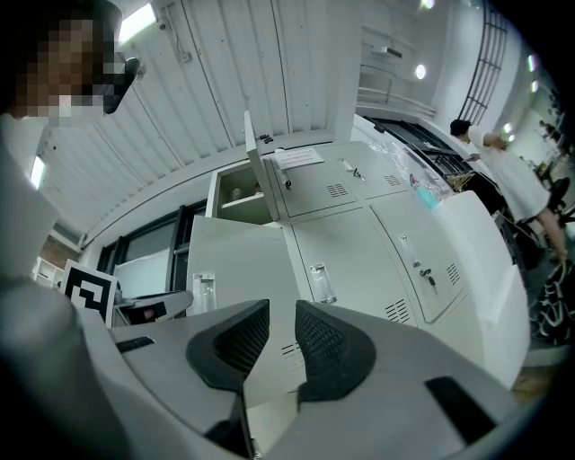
Does the spot at x=203, y=290 or the spot at x=278, y=175 sit farther from the camera?
spot at x=278, y=175
What's the distance from my viewpoint to the spot at x=392, y=244 in centimetres?
35.4
I need the actual distance from the spot at x=278, y=175 to the spot at x=392, y=244, not the on-screen one. Report lengths in centimetres.
50.4
depth of the spot at x=377, y=248
Report lengths in centimetres.
35.7
I want to know how far the spot at x=273, y=129 is from the camera. Report lengths in centimetres.
138.0
hey which is further back, the spot at x=387, y=159 or the spot at x=272, y=305
spot at x=387, y=159
